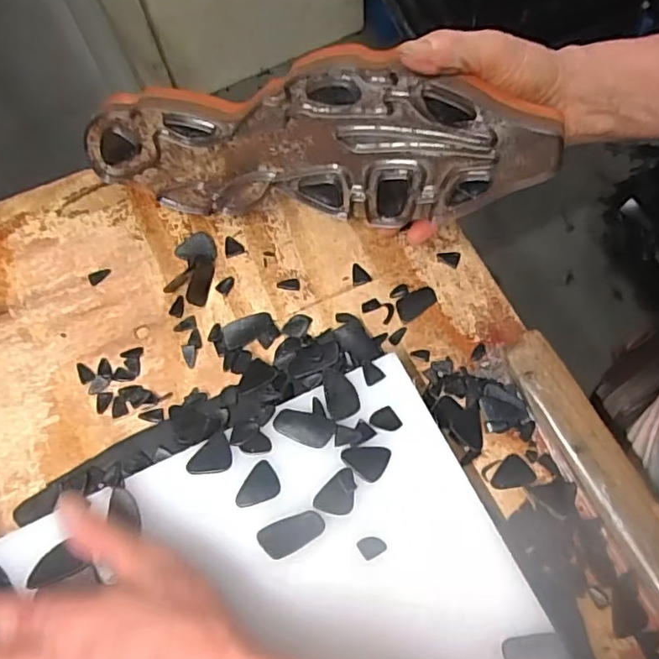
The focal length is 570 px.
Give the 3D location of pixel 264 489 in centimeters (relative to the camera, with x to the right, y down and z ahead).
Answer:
(-4.0, 10.0, 35.0)

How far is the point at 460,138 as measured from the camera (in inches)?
13.95

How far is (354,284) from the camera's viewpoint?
1.442 feet

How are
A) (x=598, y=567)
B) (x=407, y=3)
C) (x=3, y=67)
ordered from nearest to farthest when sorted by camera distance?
(x=598, y=567) < (x=3, y=67) < (x=407, y=3)

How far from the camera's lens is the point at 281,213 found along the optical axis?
461 mm

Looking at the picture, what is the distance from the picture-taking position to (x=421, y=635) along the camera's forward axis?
31.2cm

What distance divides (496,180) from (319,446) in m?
0.21

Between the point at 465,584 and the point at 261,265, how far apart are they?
26.9 centimetres

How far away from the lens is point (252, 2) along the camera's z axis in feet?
4.97

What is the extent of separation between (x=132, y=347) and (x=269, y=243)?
0.429 ft

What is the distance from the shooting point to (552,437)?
38.5cm

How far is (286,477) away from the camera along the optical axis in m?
0.35

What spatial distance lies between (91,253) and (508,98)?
0.32 meters

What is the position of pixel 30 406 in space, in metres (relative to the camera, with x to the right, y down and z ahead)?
(-0.210, 0.055, 0.406)

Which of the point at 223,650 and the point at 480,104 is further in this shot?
the point at 480,104

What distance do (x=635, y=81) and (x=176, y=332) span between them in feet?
1.15

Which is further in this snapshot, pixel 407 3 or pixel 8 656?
pixel 407 3

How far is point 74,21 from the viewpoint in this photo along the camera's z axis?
130.4cm

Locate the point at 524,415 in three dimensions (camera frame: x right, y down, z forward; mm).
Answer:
(138, 61, 394)

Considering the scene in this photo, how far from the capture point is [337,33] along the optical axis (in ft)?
5.57

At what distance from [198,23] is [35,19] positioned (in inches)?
15.63

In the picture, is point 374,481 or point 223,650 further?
point 374,481

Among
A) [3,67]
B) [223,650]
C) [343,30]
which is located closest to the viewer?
[223,650]
